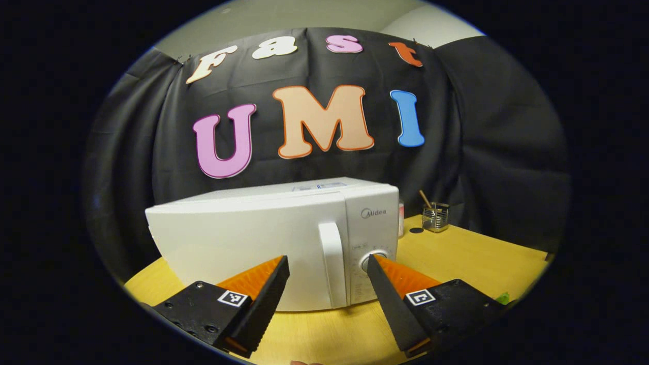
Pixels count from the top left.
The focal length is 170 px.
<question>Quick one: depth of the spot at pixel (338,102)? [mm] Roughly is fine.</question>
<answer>559 mm</answer>
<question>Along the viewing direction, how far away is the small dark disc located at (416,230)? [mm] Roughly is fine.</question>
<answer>482 mm</answer>
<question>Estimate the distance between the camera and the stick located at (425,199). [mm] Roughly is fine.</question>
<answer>482 mm</answer>
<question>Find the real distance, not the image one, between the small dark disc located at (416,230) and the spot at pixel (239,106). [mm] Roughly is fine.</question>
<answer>843 mm</answer>
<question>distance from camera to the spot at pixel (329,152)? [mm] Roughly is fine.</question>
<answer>581 mm</answer>
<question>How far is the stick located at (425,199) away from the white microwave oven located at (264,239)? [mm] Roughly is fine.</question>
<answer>516 mm</answer>
